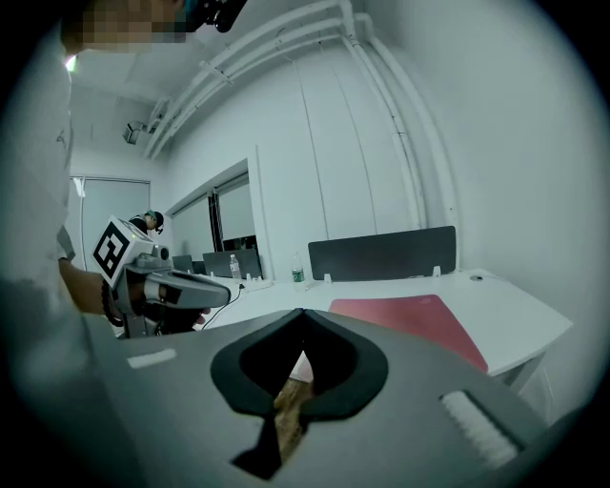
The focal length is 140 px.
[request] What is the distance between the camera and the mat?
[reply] 15.5 inches
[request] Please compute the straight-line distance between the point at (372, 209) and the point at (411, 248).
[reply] 12.4 inches
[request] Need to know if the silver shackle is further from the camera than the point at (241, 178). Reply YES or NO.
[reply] Can't see any silver shackle
